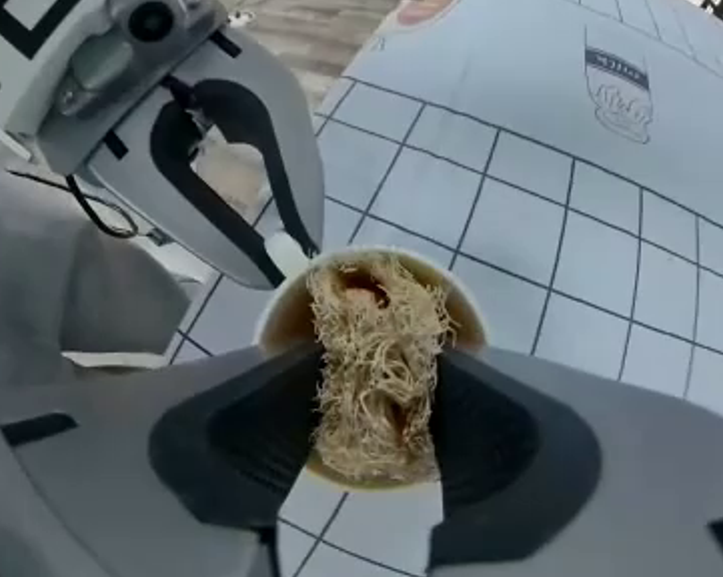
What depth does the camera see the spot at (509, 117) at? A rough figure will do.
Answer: 217 millimeters.
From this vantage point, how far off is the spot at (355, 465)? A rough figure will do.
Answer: 100 millimeters.
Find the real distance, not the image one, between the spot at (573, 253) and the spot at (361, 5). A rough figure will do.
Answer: 2058 millimeters.
